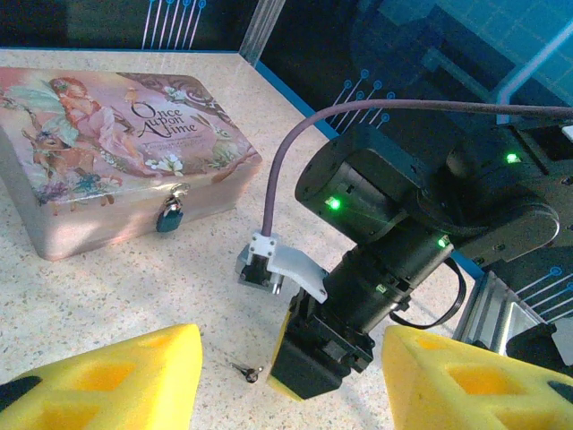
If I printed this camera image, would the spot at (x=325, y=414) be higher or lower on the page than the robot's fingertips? Lower.
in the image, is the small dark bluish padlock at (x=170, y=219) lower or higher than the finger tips Higher.
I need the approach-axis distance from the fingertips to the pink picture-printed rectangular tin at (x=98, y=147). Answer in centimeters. 24.8 cm.
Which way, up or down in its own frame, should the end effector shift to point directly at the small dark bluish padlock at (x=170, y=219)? Down.
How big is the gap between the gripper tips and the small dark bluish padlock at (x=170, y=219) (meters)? 0.308 m.
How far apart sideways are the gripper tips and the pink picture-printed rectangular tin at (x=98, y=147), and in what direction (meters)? 0.183 m left.
